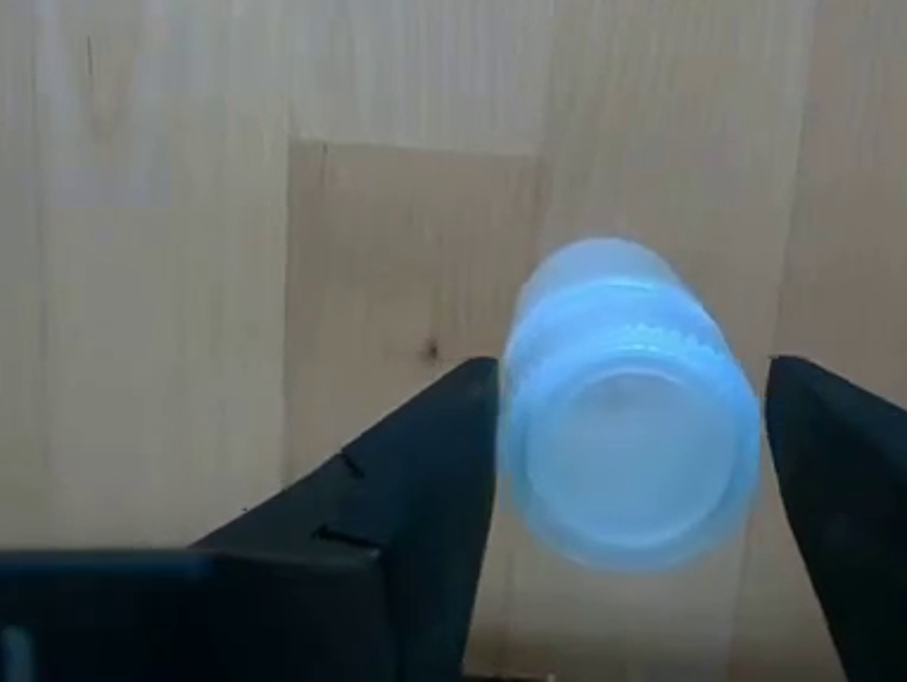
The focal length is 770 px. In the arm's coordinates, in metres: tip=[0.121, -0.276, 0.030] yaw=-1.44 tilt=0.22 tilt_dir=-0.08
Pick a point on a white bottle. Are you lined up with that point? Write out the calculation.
White bottle: at (632, 412)
Spot straight below the gripper: (629, 395)
Error right in the image ≈ -0.001 m
Error up in the image ≈ 0.004 m
Image right, in the arm's axes = (cos(yaw), sin(yaw)) = (cos(-1.44), sin(-1.44)) = (0.130, -0.991)
Image up, in the arm's axes = (-sin(yaw), cos(yaw)) = (0.991, 0.130)
Move = error right × image right + error up × image up = -0.001 × (0.130, -0.991) + 0.004 × (0.991, 0.130) = (0.004, 0.002) m
Goal = tip + move = (0.121, -0.276) + (0.004, 0.002) = (0.125, -0.274) m
Length of the move = √(0.004² + 0.002²) = 0.004 m
Lined up (within 0.02 m)? 0.004 < 0.02, so yes
